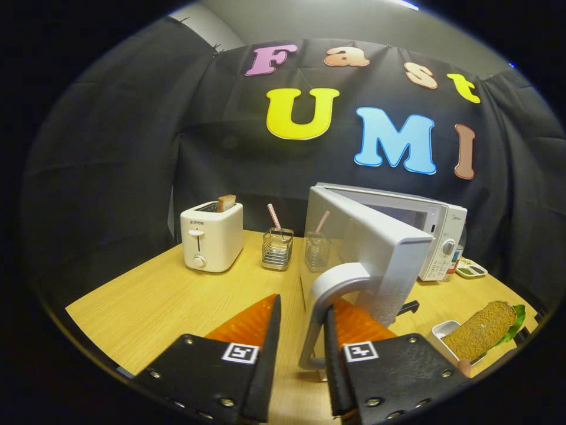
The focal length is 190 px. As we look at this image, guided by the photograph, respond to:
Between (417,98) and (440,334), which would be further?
(417,98)

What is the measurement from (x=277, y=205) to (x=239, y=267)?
1.222ft

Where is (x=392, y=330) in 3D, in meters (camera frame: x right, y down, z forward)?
(0.197, 0.249, 0.248)

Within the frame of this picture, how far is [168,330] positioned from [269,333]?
11.83 inches

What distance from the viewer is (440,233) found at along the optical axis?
1.154 feet

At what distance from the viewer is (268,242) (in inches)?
21.68

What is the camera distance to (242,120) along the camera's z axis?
2.550ft

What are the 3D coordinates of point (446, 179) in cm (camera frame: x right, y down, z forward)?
(68.0, -17.4, 58.6)

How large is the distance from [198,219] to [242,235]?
20.9cm

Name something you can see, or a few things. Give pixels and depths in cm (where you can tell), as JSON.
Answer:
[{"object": "small white tray", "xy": [444, 330]}, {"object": "door handle", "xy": [318, 298], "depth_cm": 10.5}, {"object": "striped straw", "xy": [274, 217], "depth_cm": 59.7}, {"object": "tabletop", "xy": [155, 301], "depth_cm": 30.9}]

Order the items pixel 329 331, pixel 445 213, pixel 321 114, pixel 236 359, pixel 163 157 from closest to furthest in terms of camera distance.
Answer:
pixel 236 359
pixel 329 331
pixel 445 213
pixel 321 114
pixel 163 157

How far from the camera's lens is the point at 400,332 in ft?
0.79

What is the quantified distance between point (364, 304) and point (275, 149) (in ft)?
2.52

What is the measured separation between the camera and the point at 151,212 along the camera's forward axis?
77.5 centimetres

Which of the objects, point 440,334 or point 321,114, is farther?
point 321,114

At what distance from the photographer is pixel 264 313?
0.11 m

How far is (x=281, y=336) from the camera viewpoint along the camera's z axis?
0.857 feet

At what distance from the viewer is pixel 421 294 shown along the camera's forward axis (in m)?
0.35
